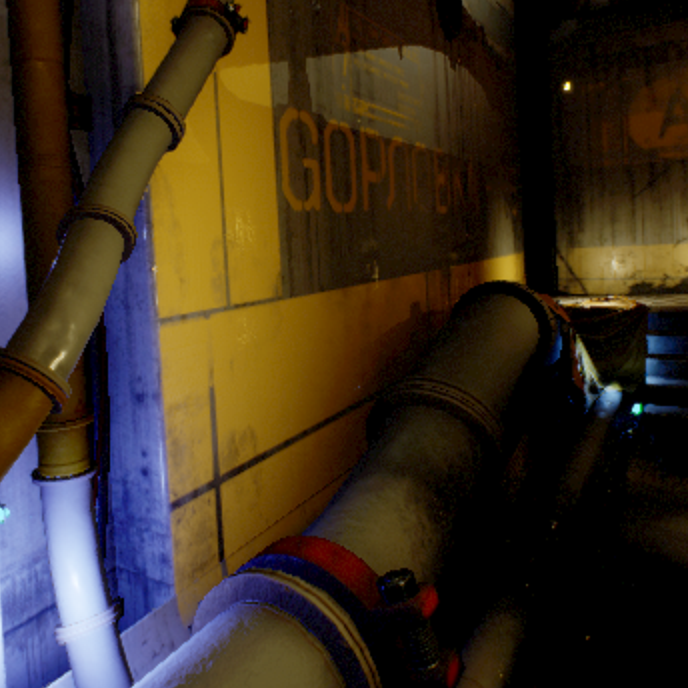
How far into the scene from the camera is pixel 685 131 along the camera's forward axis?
34.6ft

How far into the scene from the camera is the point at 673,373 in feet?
27.4

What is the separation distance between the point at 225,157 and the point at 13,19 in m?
1.53

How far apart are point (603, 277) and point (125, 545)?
384 inches

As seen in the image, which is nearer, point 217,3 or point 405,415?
point 217,3

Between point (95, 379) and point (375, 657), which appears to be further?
point (95, 379)

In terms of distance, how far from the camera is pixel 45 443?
303 cm

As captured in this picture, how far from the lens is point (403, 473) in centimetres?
405

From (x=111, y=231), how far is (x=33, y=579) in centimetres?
203

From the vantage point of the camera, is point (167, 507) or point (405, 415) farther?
point (405, 415)

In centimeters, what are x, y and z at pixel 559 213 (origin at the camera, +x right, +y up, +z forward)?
(368, 237, 1157)

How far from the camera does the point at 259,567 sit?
3.27m

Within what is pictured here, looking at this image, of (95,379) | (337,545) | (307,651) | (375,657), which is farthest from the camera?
(95,379)

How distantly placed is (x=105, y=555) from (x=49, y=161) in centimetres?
231

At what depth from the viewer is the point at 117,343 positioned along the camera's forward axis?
3.64 metres

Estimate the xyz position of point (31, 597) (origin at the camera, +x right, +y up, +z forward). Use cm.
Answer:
(-167, -132, 339)

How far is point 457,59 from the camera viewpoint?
325 inches

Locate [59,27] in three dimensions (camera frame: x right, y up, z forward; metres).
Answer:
(-1.39, 1.55, 2.80)

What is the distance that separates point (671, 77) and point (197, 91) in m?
9.90

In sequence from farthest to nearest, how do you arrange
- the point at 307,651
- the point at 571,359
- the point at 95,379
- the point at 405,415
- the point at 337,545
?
the point at 571,359
the point at 405,415
the point at 95,379
the point at 337,545
the point at 307,651

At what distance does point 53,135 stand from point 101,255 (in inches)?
34.3

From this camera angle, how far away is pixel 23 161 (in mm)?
2809

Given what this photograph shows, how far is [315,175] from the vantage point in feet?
16.5
